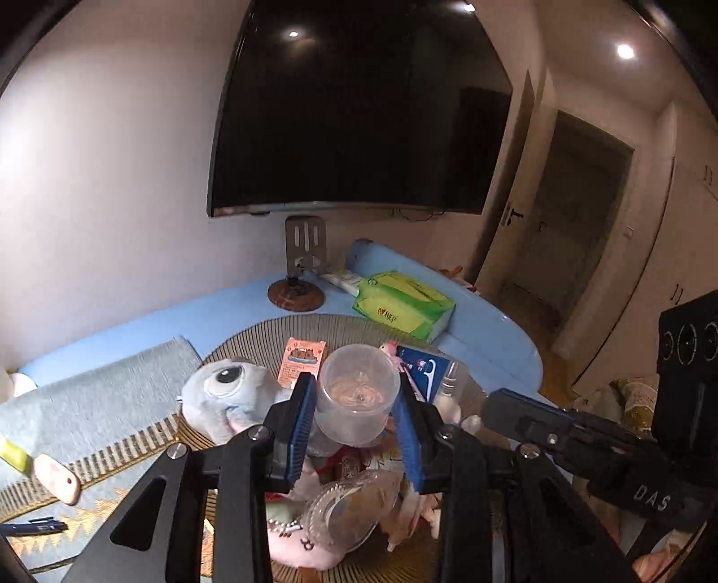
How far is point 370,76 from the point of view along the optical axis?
256 mm

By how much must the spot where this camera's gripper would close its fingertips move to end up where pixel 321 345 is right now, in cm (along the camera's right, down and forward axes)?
(-2.9, 0.1, 12.2)

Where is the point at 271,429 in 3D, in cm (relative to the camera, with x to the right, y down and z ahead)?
(-2.5, 3.8, 7.8)

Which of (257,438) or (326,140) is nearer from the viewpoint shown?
(257,438)

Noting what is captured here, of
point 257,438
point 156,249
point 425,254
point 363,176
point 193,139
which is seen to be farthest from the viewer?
point 425,254

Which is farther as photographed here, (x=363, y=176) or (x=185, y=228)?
(x=363, y=176)

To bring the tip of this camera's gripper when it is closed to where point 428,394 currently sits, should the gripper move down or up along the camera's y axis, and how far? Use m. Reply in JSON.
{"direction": "down", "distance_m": 0.036}

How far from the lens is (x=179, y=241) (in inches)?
11.82

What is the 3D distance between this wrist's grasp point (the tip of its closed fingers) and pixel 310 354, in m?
0.125

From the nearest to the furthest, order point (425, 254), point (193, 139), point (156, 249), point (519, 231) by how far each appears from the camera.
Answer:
point (193, 139) → point (156, 249) → point (425, 254) → point (519, 231)

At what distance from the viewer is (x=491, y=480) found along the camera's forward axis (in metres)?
0.060

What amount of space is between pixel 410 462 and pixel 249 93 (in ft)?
0.942

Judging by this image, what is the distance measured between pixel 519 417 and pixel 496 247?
1.574 meters

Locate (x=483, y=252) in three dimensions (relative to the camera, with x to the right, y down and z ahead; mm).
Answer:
(771, -323, 1467)

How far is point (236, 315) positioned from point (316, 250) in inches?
5.81

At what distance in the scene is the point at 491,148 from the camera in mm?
660

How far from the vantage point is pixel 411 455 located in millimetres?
73

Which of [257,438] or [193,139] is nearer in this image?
[257,438]

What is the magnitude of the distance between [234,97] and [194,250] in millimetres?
216

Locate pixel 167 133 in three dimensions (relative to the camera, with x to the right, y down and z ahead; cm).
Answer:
(-20.9, -19.6, 21.1)

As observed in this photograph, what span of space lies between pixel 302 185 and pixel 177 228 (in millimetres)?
170

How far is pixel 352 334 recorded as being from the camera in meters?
0.287

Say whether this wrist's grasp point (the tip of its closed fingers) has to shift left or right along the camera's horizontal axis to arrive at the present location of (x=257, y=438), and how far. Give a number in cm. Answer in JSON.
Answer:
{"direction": "left", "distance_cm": 2.8}

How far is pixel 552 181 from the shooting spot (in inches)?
82.97

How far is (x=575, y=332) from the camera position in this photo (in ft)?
6.132

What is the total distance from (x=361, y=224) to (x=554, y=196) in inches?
110.85

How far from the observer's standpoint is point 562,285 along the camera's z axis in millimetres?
2357
